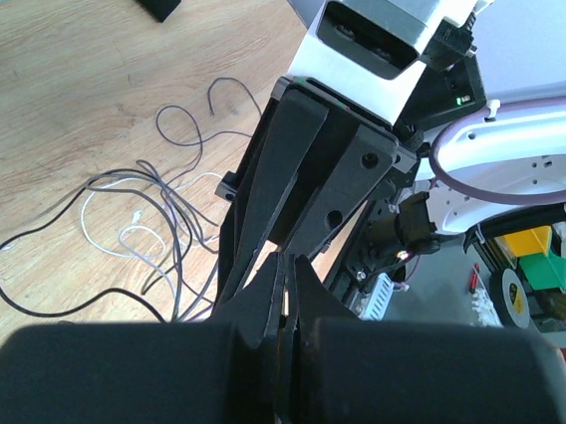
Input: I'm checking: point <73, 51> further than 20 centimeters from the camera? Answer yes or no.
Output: Yes.
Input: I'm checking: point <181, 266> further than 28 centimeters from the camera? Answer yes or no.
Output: Yes.
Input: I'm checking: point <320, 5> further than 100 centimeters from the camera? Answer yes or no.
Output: No.
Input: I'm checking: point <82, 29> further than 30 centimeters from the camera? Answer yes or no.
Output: Yes.
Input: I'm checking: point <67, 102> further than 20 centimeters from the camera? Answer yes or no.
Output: Yes.
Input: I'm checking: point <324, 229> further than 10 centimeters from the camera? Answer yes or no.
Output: Yes.
